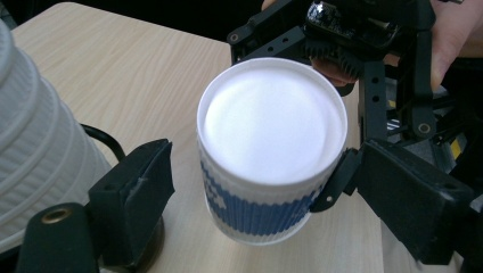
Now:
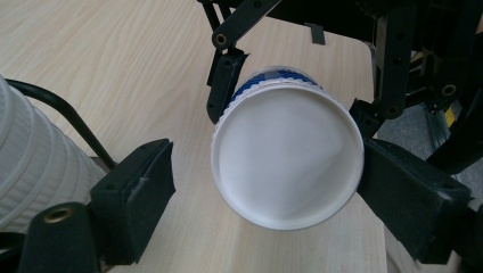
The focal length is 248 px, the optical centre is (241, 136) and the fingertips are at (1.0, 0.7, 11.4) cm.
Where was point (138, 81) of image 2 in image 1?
[161, 113]
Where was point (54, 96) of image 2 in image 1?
[105, 134]
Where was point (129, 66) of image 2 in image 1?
[154, 100]
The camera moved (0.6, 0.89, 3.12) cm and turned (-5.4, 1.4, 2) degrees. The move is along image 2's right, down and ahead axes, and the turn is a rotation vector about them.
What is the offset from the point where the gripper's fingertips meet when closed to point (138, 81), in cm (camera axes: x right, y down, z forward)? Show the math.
In image 1: (161, 113)
Lens distortion: small
Without the rotation = (161, 113) rotated by (5.4, -1.4, -2) degrees = (152, 92)
Parallax in x = 152 - 138 = 14 px
Pixels from centre = 152 - 241 = -89 px
Depth = (focal length × move right - pixels from centre × move ahead) / parallax = (248 × 0.6 - (-89) × 3.12) / 14 = (148.8 - (-277.68)) / 14 = 426.48 / 14 = 30.5 cm
Right of the camera ≈ -12.8 cm
Down from the camera ≈ -6.9 cm
Offset = (right, down, depth) - fingertips = (-12.8, -6.9, 30.5) - (1.0, 0.7, 11.4) = (-13.8, -7.6, 19.1) cm
Between the fingers? no
